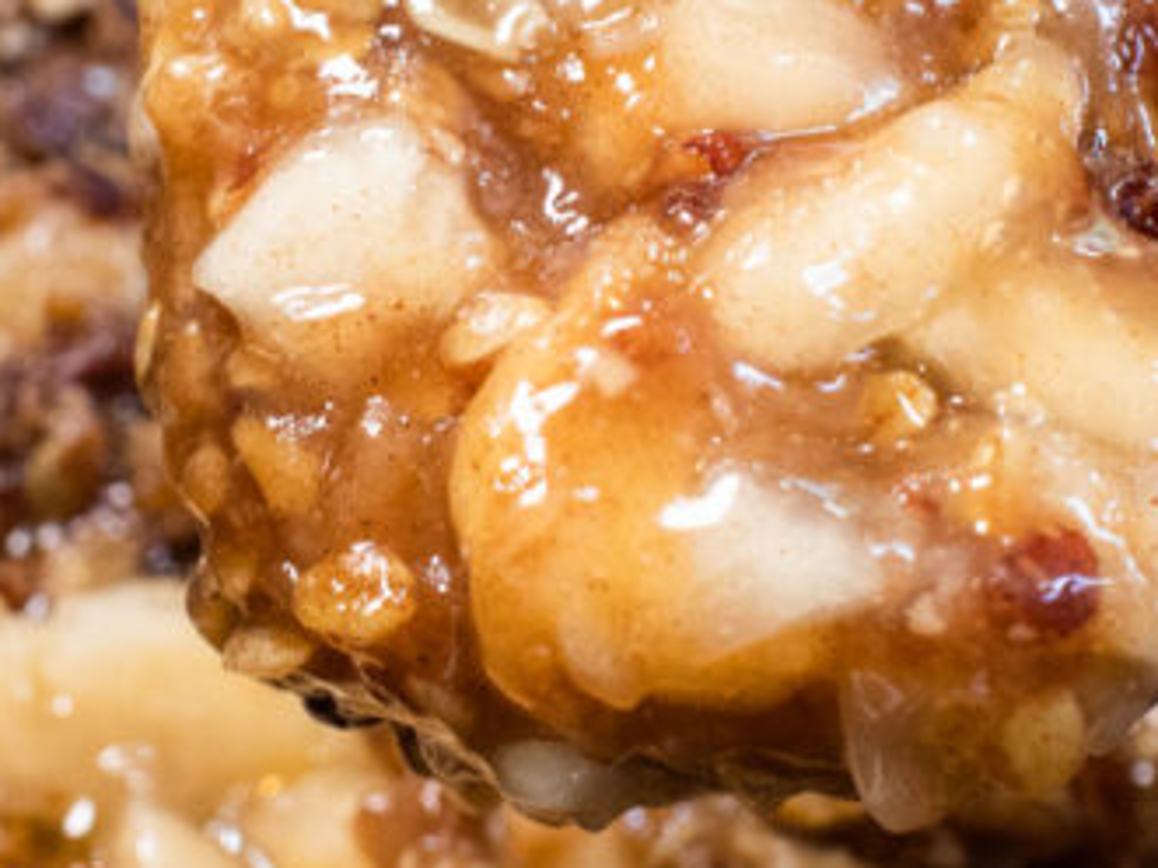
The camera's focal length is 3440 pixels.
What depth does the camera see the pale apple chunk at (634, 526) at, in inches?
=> 8.0
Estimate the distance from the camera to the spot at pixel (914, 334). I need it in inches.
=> 8.3
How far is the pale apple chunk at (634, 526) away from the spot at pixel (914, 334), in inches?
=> 0.8
